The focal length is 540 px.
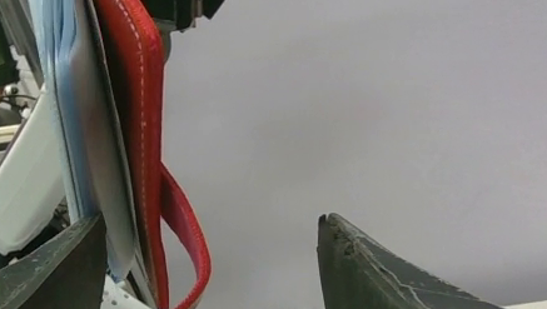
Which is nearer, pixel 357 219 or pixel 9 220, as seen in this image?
pixel 9 220

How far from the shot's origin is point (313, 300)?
0.827 metres

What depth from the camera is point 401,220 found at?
759 millimetres

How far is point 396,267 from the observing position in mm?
105

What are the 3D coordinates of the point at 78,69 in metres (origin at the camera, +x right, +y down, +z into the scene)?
(-0.051, -0.022, 0.136)

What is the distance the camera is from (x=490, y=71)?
0.674 m

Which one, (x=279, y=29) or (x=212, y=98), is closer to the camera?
(x=279, y=29)

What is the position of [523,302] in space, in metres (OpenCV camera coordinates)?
(0.339, 0.202, 0.773)

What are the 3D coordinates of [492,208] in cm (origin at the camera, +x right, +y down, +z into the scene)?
(28.2, 7.0, 73.5)

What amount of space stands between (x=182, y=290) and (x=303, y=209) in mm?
245

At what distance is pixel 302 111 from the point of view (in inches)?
28.41

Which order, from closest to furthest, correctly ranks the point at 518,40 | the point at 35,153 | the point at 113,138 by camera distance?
1. the point at 113,138
2. the point at 35,153
3. the point at 518,40

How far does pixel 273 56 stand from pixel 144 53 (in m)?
0.575

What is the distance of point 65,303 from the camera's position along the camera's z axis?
0.104 metres

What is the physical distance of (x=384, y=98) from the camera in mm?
701

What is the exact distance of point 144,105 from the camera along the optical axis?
14.1 centimetres

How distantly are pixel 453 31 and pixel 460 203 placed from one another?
224 millimetres

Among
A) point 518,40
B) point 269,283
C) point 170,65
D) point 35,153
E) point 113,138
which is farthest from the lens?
point 269,283

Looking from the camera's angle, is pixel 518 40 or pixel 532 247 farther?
pixel 532 247

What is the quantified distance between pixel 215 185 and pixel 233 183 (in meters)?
0.026

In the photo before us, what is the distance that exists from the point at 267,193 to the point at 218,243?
116 mm

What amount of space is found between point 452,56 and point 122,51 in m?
0.596

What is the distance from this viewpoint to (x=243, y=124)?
0.738 metres
